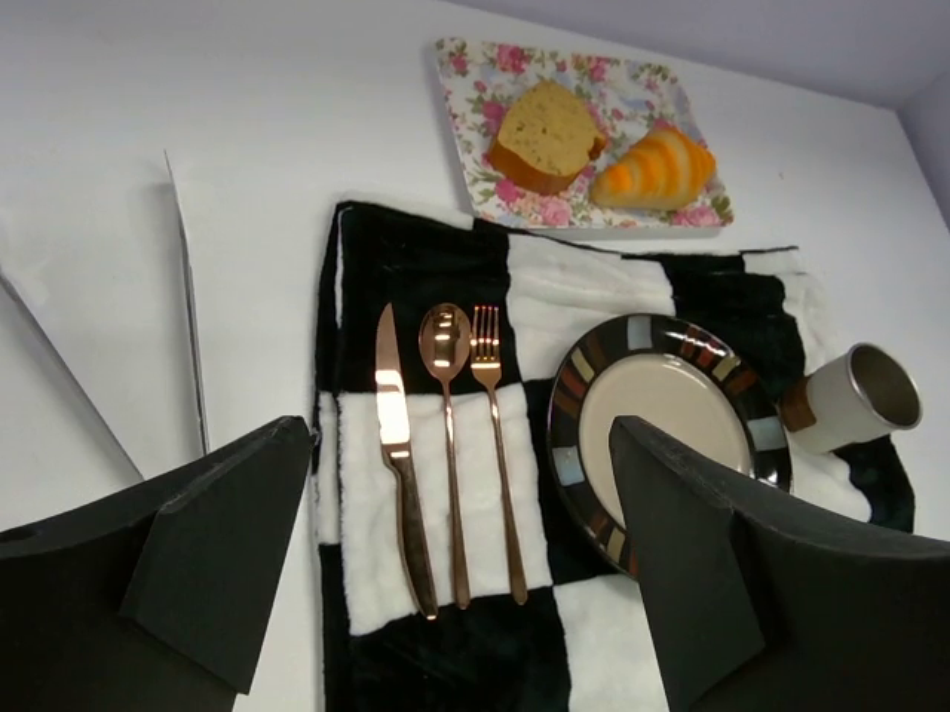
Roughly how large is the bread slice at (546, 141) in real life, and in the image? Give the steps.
True size ≈ 8.6 cm
Endpoints: (512, 107), (578, 173)
Size in pixels = √((578 - 512)² + (173 - 107)²) = 93 px
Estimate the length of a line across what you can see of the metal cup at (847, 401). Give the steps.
True size ≈ 7.0 cm
Endpoints: (825, 365), (871, 439)
Size in pixels = √((871 - 825)² + (439 - 365)²) = 87 px
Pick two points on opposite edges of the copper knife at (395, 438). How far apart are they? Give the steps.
True size ≈ 19.7 cm
Endpoints: (378, 321), (422, 613)
Size in pixels = √((422 - 378)² + (613 - 321)²) = 295 px
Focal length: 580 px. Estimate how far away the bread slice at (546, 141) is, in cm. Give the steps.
Depth = focal length × true size / size in pixels = 580 × 8.6 / 93 = 53.6 cm
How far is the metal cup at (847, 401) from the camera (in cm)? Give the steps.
Depth = focal length × true size / size in pixels = 580 × 7.0 / 87 = 46.7 cm
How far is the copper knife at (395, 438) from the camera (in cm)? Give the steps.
Depth = focal length × true size / size in pixels = 580 × 19.7 / 295 = 38.7 cm
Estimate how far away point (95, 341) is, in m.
0.358
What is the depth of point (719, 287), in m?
0.550
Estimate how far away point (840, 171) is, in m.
0.721
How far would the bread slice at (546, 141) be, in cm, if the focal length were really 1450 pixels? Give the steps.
Depth = focal length × true size / size in pixels = 1450 × 8.6 / 93 = 134.1 cm
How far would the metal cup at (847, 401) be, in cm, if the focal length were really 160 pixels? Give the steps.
Depth = focal length × true size / size in pixels = 160 × 7.0 / 87 = 12.9 cm
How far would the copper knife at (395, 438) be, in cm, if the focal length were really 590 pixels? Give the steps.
Depth = focal length × true size / size in pixels = 590 × 19.7 / 295 = 39.4 cm
